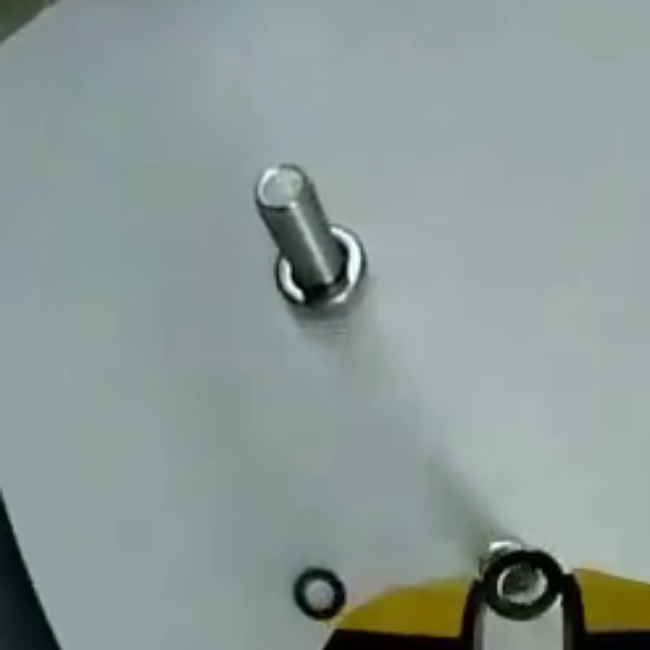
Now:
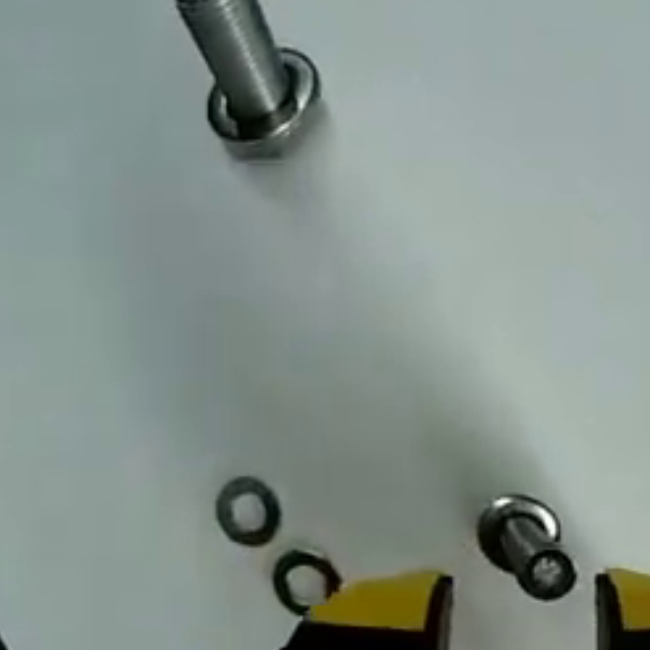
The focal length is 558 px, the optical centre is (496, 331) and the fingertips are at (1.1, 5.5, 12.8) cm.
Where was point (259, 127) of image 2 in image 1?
[318, 294]
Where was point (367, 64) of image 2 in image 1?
[396, 204]
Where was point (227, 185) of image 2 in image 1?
[290, 337]
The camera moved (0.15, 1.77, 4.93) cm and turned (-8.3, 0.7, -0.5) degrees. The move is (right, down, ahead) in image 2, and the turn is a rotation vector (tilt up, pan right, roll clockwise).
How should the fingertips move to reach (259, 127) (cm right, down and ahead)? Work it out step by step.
Match in image 1: (318, 294)
Lens distortion: too large to triangulate
Depth by eye: about 14.7 cm
Right of the camera: about -7.1 cm
Down from the camera: about -6.1 cm
From the fingertips = (right, down, depth) - fingertips = (-7.1, -6.1, 14.7) - (1.1, 5.5, 12.8) = (-8.2, -11.6, 1.9) cm
If I closed now, would that point be between the fingertips? no
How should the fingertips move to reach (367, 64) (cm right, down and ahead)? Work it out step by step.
Match in image 1: (396, 204)
Lens distortion: too large to triangulate
Depth by eye: about 17.2 cm
Right of the camera: about -4.5 cm
Down from the camera: about -9.2 cm
From the fingertips = (right, down, depth) - fingertips = (-4.5, -9.2, 17.2) - (1.1, 5.5, 12.8) = (-5.6, -14.7, 4.4) cm
If I closed now, would that point be between the fingertips? no
